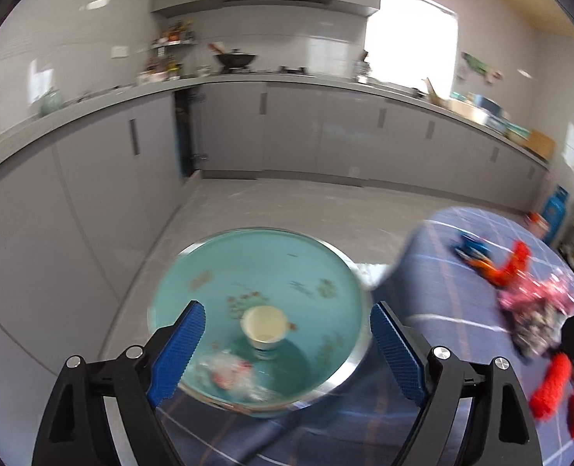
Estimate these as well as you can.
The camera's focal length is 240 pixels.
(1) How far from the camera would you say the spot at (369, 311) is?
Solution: 8.4 in
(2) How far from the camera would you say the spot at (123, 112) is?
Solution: 25.0 in
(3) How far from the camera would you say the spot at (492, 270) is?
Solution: 9.2 in
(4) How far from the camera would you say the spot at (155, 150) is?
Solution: 36.7 in
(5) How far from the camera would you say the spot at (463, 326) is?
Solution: 7.0 in
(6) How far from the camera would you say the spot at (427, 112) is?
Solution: 55.2 in
